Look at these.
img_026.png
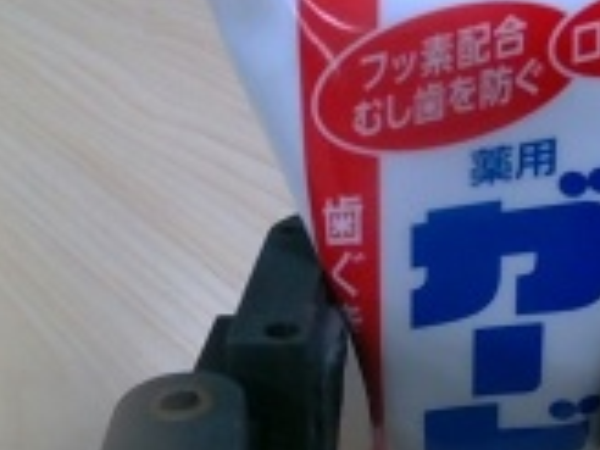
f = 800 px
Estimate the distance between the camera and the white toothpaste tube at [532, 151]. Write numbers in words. seven centimetres
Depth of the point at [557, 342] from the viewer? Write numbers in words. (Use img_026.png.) eight centimetres
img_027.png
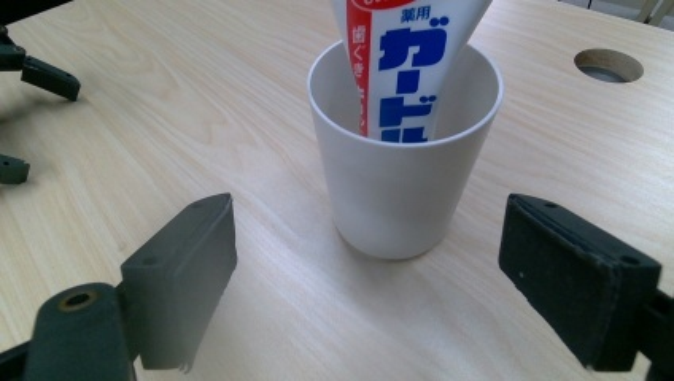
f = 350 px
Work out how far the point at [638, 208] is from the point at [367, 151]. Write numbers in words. nineteen centimetres
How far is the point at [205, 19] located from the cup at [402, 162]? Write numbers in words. thirty-seven centimetres
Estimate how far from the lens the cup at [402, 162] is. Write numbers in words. twelve centimetres
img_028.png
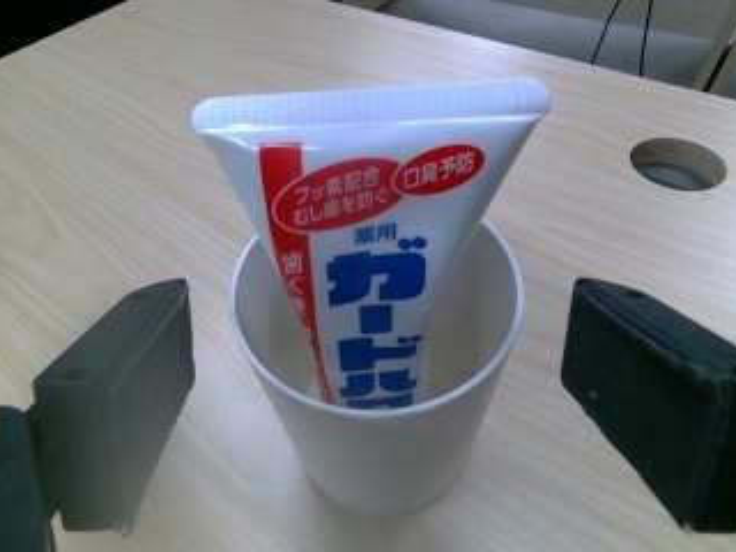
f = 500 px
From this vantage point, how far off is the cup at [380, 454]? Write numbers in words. thirteen centimetres
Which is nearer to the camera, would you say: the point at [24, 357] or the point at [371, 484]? the point at [371, 484]
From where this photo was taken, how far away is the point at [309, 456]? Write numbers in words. fifteen centimetres
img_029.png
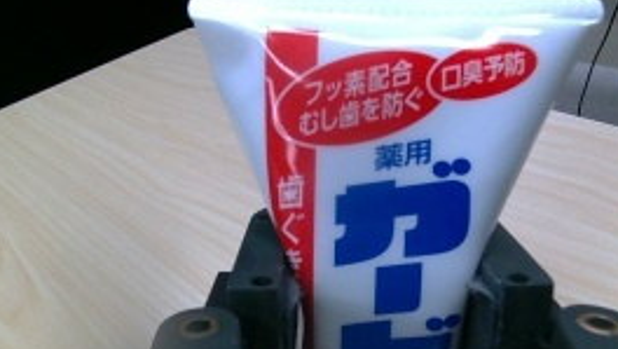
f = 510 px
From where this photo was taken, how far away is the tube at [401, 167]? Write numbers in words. seven centimetres
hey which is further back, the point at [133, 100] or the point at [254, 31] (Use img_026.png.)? the point at [133, 100]
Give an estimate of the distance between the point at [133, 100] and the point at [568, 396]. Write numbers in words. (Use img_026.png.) thirty-two centimetres
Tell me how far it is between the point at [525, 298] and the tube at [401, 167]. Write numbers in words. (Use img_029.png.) three centimetres
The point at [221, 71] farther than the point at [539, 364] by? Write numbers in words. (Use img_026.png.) thirty centimetres
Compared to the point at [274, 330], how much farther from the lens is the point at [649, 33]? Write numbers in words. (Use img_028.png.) one hundred six centimetres
